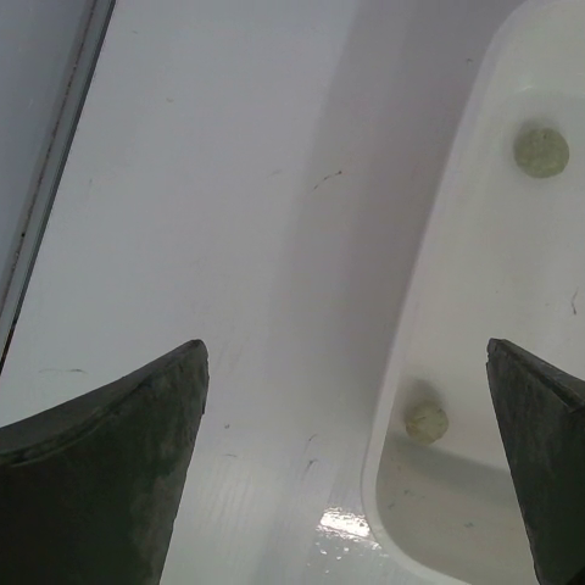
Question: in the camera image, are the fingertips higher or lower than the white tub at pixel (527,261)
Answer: The fingertips are lower in the camera image.

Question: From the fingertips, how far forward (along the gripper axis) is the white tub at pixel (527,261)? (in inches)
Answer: 6.2 inches in the pointing direction.

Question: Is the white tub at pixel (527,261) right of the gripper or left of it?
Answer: I'm going with right.

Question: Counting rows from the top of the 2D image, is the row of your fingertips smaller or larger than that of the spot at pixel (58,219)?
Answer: The row number is larger for the fingertips.

